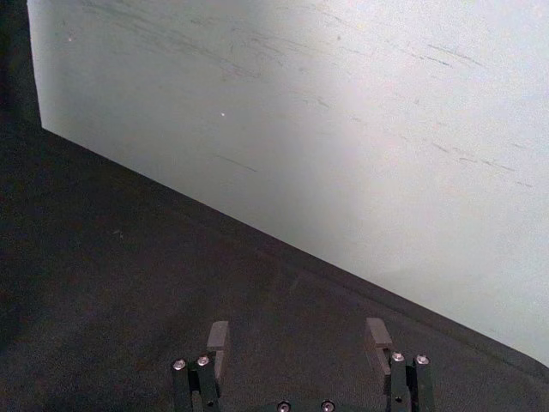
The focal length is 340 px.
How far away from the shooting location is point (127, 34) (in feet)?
2.348

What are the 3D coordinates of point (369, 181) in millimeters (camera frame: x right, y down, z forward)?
(187, -49, 662)

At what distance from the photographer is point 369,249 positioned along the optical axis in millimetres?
713

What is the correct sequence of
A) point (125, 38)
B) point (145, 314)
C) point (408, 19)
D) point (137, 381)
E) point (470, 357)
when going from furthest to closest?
point (125, 38), point (408, 19), point (470, 357), point (145, 314), point (137, 381)

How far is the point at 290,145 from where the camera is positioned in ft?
2.253

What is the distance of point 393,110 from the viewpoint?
0.604m

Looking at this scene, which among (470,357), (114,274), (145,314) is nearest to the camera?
(145,314)

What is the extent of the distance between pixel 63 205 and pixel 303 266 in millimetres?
269

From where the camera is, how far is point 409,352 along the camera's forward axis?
1.093 ft

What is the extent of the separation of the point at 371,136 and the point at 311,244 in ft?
0.870

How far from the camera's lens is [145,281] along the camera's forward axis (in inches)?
11.92

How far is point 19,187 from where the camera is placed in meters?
0.360

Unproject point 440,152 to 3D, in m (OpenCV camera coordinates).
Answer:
(0.299, -0.097, 0.603)

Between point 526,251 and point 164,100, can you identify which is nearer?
point 526,251

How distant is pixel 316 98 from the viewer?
2.096 feet

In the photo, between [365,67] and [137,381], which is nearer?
[137,381]

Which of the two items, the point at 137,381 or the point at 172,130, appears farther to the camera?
the point at 172,130

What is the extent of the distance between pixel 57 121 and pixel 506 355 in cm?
102.5

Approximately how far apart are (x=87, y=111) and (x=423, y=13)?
75.6 centimetres

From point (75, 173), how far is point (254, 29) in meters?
0.420

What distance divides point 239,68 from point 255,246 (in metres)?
0.419

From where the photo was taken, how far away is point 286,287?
355 mm

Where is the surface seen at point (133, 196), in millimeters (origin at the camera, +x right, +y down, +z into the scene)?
(-170, -13, 408)
